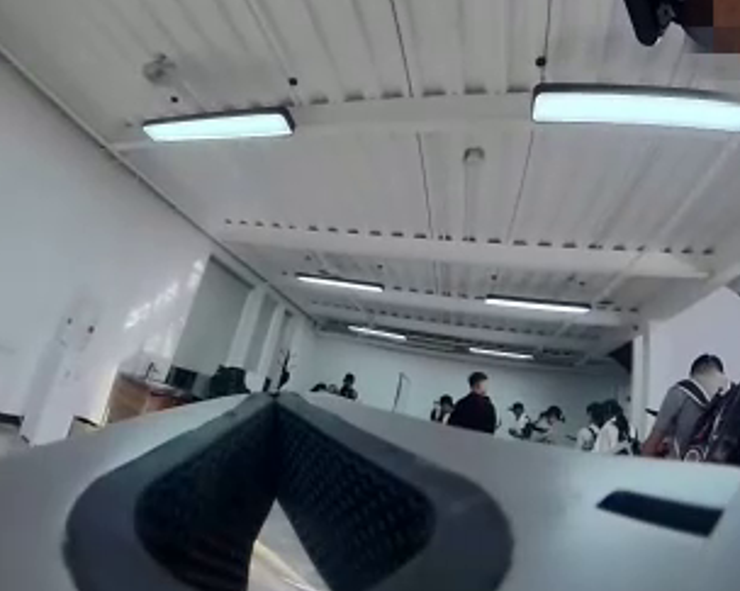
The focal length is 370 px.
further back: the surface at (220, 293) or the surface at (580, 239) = the surface at (220, 293)
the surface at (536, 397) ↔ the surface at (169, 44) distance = 673 centimeters
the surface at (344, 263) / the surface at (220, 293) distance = 203 centimeters
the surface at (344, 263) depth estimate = 526 centimeters
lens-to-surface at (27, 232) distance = 223 centimeters
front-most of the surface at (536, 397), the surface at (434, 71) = the surface at (434, 71)
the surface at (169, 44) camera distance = 177 centimeters
